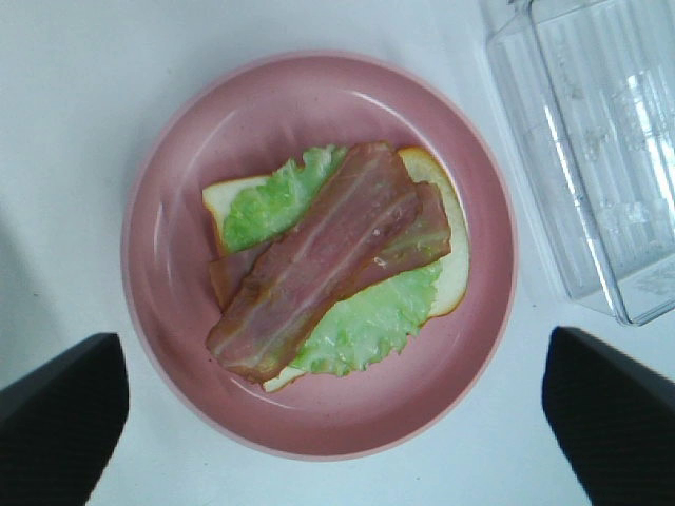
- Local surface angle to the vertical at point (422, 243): 81 deg
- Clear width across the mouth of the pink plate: 20 centimeters
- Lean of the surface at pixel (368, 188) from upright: 80 deg
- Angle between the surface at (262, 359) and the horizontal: 15 deg
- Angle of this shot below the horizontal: 76 deg
